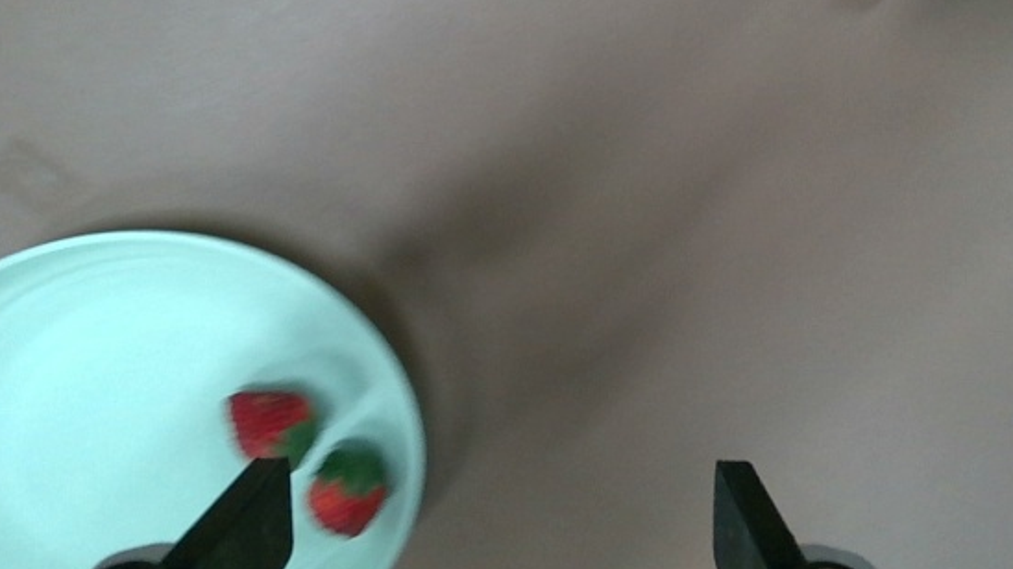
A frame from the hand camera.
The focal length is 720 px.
Q1. The spot occupied by the plate at (104, 348) is where the red strawberry at (350, 490) needs to end up; what move in the camera's left/right, up/down and forward/back directions gets it there? In inches, please. Count right and up and forward as positive.
A1. -3.7, +2.3, -0.3

Q2. With an aperture of 2 inches, is the gripper wide enough for the red strawberry at (350, 490)? True or false?
A2. True

